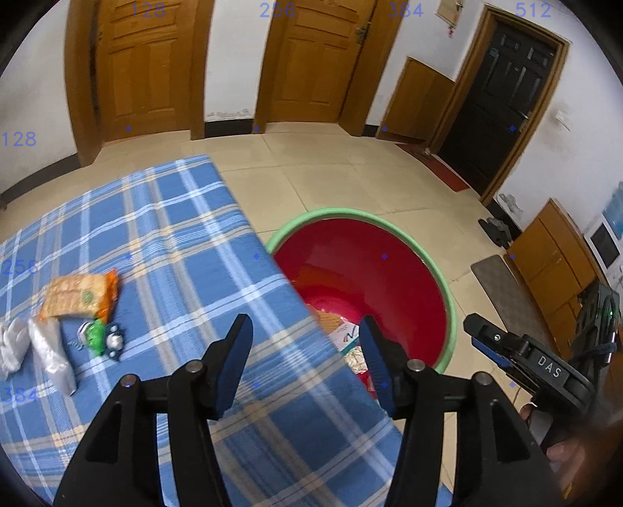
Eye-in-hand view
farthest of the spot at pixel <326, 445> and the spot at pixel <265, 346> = spot at pixel <265, 346>
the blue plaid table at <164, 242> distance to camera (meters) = 0.206
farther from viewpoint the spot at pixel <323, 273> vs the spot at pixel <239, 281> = spot at pixel <323, 273>
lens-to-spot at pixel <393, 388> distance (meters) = 0.069
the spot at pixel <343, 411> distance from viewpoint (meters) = 0.149
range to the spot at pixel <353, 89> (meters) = 1.711
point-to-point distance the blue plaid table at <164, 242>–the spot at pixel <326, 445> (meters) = 0.227
